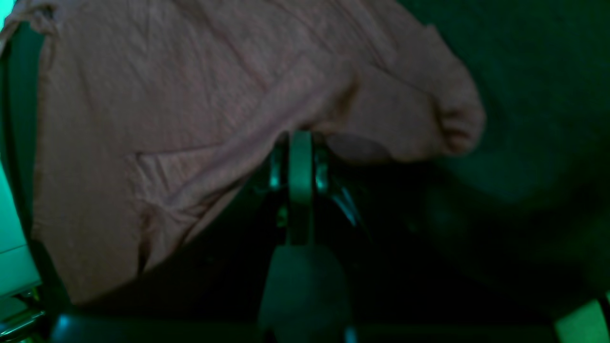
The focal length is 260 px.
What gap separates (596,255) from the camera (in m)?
0.097

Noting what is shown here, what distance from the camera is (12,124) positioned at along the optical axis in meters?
0.439

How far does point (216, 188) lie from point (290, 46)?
4.13 inches

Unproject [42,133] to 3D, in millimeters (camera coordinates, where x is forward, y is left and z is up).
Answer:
(373, 382, 56)

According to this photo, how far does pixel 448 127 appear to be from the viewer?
0.108m

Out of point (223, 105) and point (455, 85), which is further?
point (223, 105)

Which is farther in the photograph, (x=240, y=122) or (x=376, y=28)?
(x=240, y=122)

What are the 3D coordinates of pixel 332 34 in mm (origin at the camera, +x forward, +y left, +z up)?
(127, -13, 67)

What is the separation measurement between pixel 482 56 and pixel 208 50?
155 mm

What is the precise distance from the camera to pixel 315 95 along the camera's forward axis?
0.130 metres

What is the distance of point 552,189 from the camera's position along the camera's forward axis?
0.327 feet

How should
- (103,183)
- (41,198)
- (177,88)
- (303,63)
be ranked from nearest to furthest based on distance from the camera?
(303,63)
(177,88)
(103,183)
(41,198)

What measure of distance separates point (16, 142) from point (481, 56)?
0.668 metres

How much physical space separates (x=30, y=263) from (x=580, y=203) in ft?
3.000

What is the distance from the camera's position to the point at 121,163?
26.6cm

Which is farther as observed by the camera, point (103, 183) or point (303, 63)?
point (103, 183)

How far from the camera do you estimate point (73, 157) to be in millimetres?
331

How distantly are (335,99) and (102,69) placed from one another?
0.250m

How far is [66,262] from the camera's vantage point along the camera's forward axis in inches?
17.64

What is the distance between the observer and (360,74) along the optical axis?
122mm

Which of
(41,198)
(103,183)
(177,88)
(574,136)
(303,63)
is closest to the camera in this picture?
(574,136)

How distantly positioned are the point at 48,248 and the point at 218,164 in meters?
0.557

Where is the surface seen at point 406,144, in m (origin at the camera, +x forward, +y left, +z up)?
(0.115, -0.044, 0.012)
